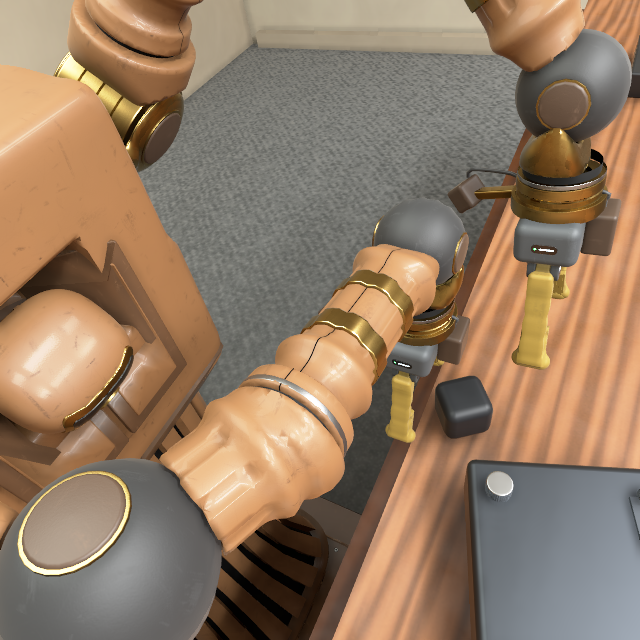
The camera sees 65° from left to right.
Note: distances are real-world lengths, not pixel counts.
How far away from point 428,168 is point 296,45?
66.95 inches

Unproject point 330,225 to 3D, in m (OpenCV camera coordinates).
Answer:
(0.042, -0.382, 2.029)

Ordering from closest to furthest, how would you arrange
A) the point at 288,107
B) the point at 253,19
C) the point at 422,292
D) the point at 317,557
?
the point at 422,292 → the point at 317,557 → the point at 288,107 → the point at 253,19

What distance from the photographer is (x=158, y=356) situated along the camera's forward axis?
503mm

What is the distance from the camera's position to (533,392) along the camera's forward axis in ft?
1.836

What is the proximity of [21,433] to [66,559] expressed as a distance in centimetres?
27.2

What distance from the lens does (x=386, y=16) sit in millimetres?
2959

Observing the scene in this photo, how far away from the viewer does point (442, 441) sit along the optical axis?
0.538 meters

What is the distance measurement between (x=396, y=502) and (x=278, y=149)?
7.388 feet

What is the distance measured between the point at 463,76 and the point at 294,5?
1240mm

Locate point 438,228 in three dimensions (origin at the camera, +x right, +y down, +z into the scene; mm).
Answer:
(86, -67, 366)

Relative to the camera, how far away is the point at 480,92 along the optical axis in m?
2.547

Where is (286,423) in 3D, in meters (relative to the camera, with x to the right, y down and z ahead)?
(-0.016, 0.049, 0.238)

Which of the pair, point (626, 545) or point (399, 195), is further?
point (399, 195)

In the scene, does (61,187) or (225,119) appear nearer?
(61,187)

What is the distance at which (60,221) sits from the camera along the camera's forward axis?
375 millimetres

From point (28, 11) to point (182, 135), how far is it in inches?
33.02

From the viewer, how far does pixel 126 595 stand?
18.5cm

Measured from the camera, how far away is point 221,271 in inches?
76.67

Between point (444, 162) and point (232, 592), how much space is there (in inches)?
74.88

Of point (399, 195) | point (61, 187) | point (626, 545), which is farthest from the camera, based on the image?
point (399, 195)

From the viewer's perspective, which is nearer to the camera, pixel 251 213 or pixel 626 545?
pixel 626 545

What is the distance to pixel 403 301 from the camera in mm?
325
